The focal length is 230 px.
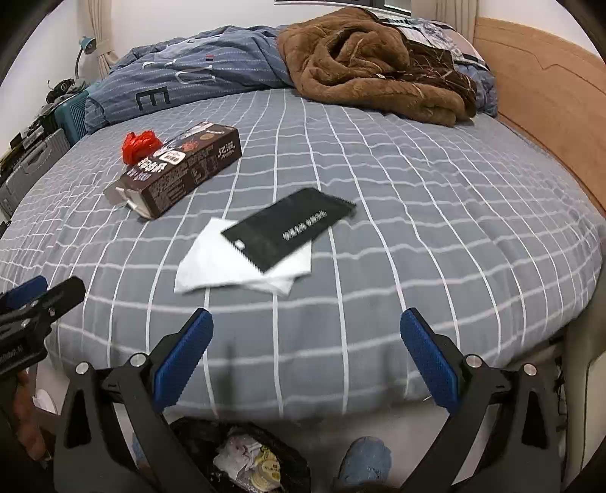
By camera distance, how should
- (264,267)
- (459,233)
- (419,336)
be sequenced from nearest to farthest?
(419,336), (264,267), (459,233)

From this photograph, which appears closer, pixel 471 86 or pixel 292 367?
pixel 292 367

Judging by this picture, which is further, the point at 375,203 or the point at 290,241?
the point at 375,203

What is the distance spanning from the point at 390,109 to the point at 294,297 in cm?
54.4

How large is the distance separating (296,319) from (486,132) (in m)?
0.793

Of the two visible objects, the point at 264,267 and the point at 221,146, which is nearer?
the point at 264,267

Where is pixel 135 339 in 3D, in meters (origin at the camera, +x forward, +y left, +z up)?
(0.133, 0.134, -0.071)

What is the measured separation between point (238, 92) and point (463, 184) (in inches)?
30.97

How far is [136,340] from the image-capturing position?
13.3 centimetres

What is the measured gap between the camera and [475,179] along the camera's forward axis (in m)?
0.288

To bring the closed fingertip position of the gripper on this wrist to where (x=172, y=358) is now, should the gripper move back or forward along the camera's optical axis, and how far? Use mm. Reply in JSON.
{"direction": "back", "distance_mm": 61}

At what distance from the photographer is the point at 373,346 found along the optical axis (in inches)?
5.79

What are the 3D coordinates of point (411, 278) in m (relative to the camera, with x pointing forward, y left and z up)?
(0.174, -0.083, -0.025)

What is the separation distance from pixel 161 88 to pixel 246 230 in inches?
33.90

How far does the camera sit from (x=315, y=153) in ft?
1.019

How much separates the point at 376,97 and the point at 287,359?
1.900 feet

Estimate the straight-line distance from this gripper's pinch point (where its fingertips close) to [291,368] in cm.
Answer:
4.7

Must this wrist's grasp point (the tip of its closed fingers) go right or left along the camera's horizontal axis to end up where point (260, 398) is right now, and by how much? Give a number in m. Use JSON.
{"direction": "left", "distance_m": 0.035}

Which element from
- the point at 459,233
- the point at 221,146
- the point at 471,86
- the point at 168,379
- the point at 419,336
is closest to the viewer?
the point at 168,379

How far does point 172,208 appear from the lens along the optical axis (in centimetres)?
23.3

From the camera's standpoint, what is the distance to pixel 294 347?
14.5cm

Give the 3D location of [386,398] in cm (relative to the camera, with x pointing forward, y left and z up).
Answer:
(14.3, -5.9, -11.5)

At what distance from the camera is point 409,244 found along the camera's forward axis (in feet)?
0.654

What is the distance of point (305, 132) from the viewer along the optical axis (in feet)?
1.216

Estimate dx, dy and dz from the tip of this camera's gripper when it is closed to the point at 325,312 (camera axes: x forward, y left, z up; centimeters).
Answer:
(2.8, -1.1, -0.9)

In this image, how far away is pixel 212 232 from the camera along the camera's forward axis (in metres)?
0.190

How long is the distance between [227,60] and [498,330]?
3.158ft
